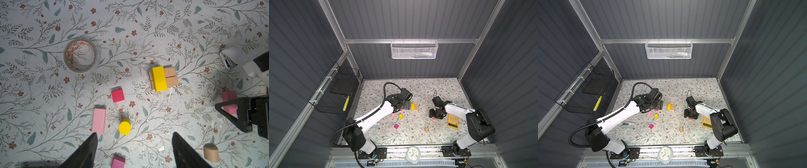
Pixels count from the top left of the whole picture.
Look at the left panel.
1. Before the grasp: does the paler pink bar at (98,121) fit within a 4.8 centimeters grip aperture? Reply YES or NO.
YES.
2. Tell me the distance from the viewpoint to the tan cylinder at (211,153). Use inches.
9.7 inches.
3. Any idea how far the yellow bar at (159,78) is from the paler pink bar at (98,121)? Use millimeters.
189 millimeters.
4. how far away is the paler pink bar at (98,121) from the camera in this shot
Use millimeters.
247 millimeters.
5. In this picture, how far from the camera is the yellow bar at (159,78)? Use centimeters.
24.9 centimeters.
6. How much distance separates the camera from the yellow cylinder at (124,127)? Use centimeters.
23.3 centimeters.
